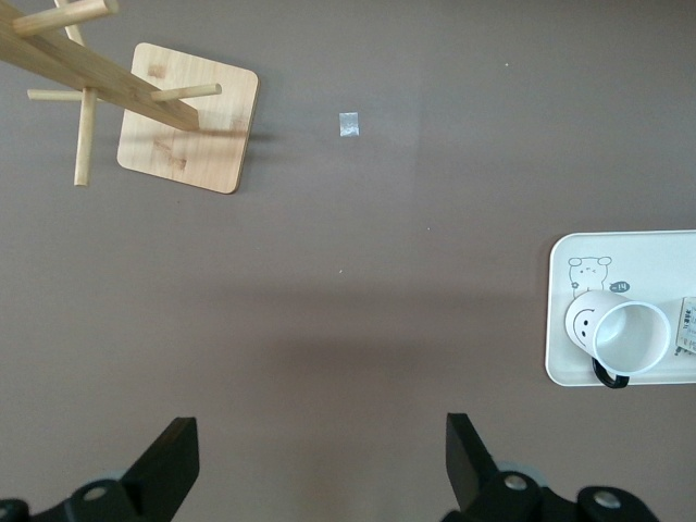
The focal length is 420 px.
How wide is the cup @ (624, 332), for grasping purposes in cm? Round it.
~9 centimeters
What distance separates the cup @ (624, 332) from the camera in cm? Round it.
~58 centimeters
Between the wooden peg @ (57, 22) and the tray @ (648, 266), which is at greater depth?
the tray
